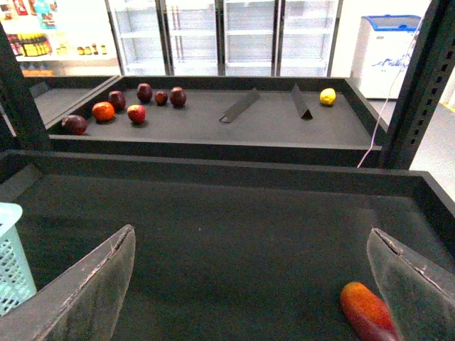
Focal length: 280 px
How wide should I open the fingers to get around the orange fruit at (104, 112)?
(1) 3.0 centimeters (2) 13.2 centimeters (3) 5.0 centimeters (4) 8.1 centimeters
4
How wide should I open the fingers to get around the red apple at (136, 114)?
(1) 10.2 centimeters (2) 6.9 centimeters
2
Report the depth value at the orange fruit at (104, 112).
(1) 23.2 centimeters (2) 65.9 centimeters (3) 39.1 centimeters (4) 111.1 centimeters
4
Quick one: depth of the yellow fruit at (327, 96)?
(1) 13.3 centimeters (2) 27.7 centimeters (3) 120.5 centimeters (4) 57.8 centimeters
3
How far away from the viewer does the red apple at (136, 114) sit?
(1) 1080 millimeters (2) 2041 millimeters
1
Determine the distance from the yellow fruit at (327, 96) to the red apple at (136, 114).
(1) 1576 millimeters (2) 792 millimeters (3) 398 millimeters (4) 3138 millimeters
2
